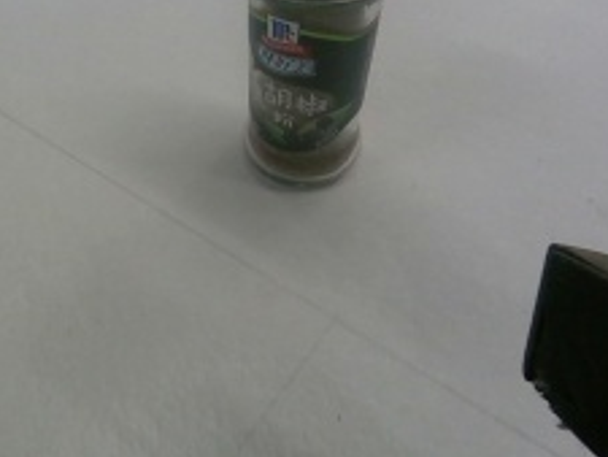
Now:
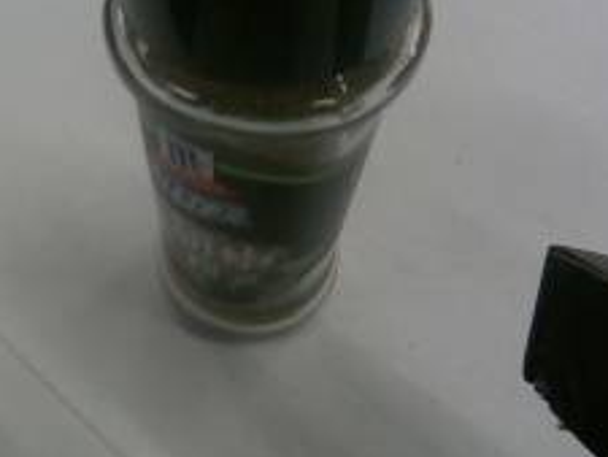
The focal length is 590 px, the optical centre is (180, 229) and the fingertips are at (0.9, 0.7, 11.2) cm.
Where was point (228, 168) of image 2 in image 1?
[306, 32]
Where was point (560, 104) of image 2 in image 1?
[501, 48]
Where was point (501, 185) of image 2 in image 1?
[464, 95]
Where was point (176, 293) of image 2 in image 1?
[258, 161]
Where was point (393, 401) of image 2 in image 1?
[404, 216]
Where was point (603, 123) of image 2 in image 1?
[532, 57]
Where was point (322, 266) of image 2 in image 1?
[353, 127]
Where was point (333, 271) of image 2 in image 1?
[359, 142]
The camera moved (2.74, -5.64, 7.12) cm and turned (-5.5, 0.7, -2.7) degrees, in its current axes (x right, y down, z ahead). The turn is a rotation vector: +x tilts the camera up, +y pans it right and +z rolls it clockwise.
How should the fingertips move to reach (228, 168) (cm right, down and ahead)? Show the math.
In image 1: (306, 32)
Lens distortion: small
Without the rotation = (306, 32) rotated by (5.5, -0.7, 2.7) degrees = (314, -26)
Disparity in y = -26 - 168 = -194 px
Pixels from centre = -26 - 229 = -255 px
Depth = (focal length * move down - pixels from centre * move ahead) / disparity = (590 * (-5.64) - (-255) * 7.12) / (-194) = (-3327.6 - (-1815.6)) / (-194) = -1512 / (-194) = 7.8 cm
Right of the camera = (x - centre x) * depth / focal length = (228 - 180) * 7.8 / 590 = 0.6 cm
Down from the camera = (y - centre y) * depth / focal length = (168 - 229) * 7.8 / 590 = -0.8 cm
Offset = (right, down, depth) - fingertips = (0.6, -0.8, 7.8) - (0.9, 0.7, 11.2) = (-0.3, -1.5, -3.4) cm
Between the fingers? no
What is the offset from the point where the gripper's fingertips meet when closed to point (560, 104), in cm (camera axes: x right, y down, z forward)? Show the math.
In image 1: (501, 48)
Lens distortion: small
Without the rotation = (501, 48) rotated by (5.5, -0.7, 2.7) degrees = (512, 1)
Disparity in y = 1 - 104 = -103 px
Pixels from centre = 1 - 229 = -228 px
Depth = (focal length * move down - pixels from centre * move ahead) / disparity = (590 * (-5.64) - (-228) * 7.12) / (-103) = (-3327.6 - (-1623.36)) / (-103) = -1704.24 / (-103) = 16.5 cm
Right of the camera = (x - centre x) * depth / focal length = (560 - 180) * 16.5 / 590 = 10.6 cm
Down from the camera = (y - centre y) * depth / focal length = (104 - 229) * 16.5 / 590 = -3.5 cm
Offset = (right, down, depth) - fingertips = (10.6, -3.5, 16.5) - (0.9, 0.7, 11.2) = (9.7, -4.2, 5.3) cm
Between the fingers? no
